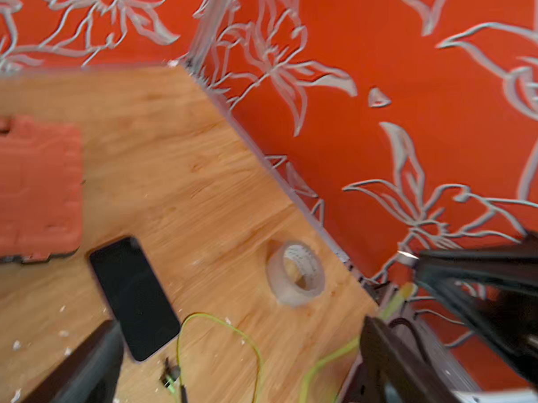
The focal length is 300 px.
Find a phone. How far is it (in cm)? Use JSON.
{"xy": [137, 298], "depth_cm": 39.7}
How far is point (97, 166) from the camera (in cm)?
49.1
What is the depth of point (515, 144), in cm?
47.5
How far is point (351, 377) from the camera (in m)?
0.485
